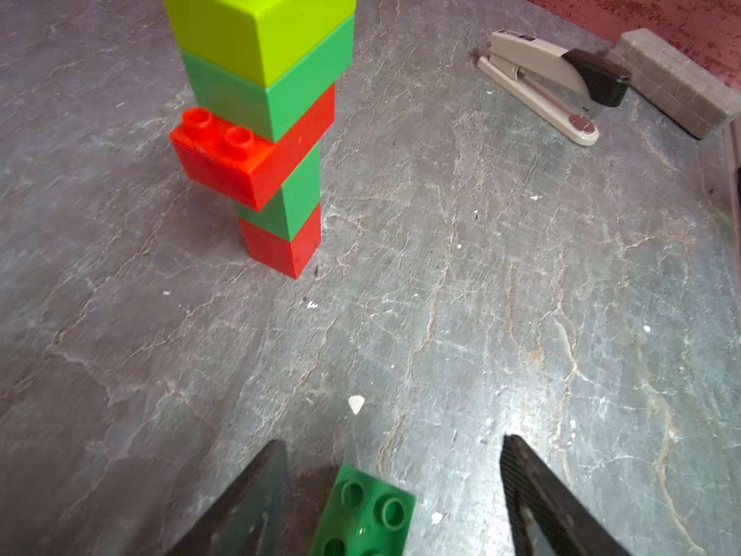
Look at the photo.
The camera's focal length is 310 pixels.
Where would the white-and-black stapler land, bottom or top, once the image is given a quarter-turn counterclockwise?
top
If this photo were rotated 90 degrees counterclockwise, would the white-and-black stapler end up nearer the top or bottom?
top
